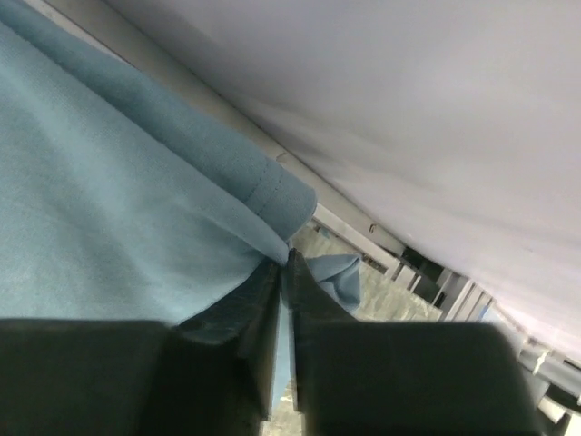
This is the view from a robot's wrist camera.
depth at the point at (84,213) (centimetres)	15
the point at (270,239) depth estimate (centimetres)	14
farther target (the point at (337,204), the point at (4,309))	point at (337,204)
the point at (400,126) distance to camera (centimetres)	11
